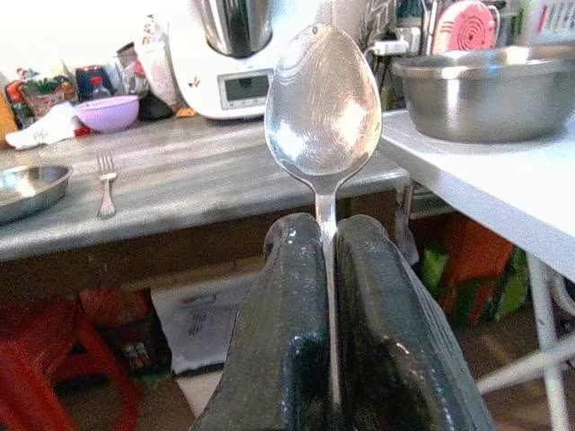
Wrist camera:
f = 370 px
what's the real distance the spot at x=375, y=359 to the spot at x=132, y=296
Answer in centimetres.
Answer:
105.5 centimetres
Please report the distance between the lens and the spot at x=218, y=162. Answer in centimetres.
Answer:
52.9 centimetres
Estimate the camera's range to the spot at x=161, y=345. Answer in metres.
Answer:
1.069 metres
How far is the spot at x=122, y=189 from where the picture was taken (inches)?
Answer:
18.5 inches
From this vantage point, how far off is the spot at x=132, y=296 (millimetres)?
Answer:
994 millimetres
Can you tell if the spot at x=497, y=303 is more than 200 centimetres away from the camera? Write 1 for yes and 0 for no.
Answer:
0
